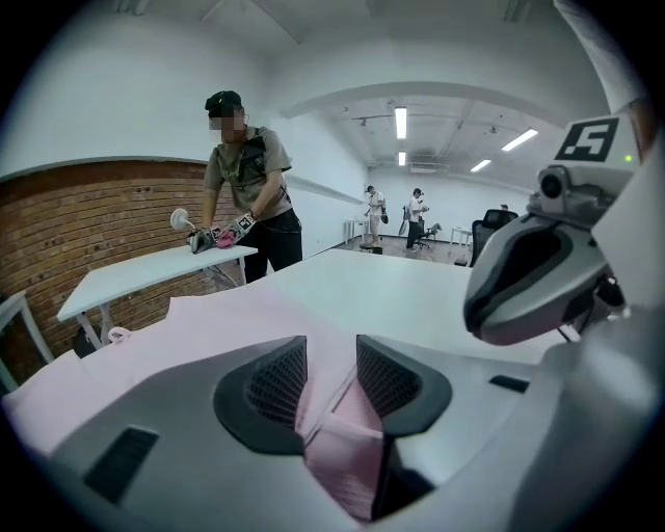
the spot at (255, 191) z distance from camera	851 millimeters.
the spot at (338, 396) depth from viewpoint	95 millimeters.
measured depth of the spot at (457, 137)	2798 millimeters.
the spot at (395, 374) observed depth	63 millimeters.
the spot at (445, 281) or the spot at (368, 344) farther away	The spot at (445, 281).
